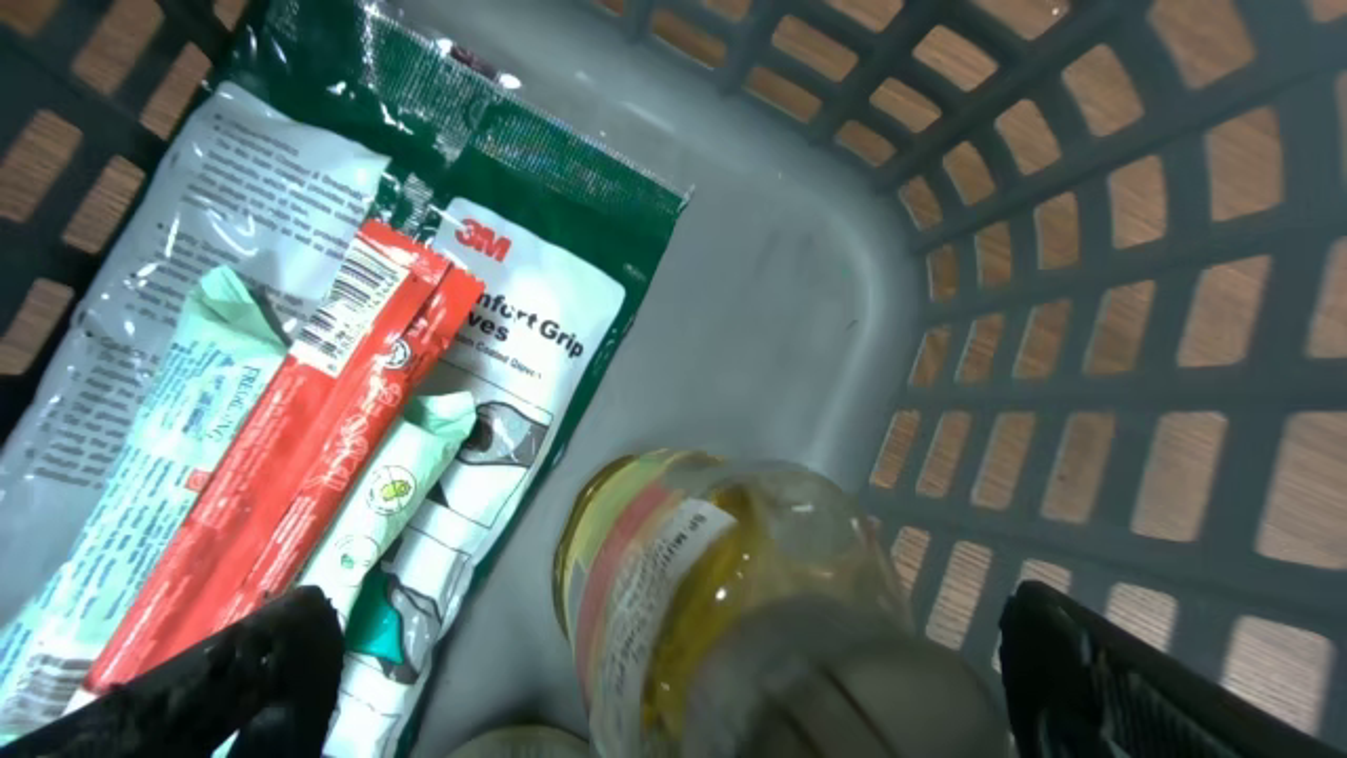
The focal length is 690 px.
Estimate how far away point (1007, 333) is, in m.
0.194
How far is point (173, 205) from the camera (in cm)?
18.6
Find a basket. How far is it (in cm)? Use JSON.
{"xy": [1007, 251], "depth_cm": 20.0}
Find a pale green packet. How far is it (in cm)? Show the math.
Position in the image: (424, 441)
Endpoints: (360, 478), (413, 513)
Span in the image = √((413 − 360)² + (513 − 478)²) = 64 px
Actual span ≈ 1.6 cm
Depth = focal length × actual span / span in the image = 690 × 1.6 / 64 = 17.2 cm
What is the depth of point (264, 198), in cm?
19.2
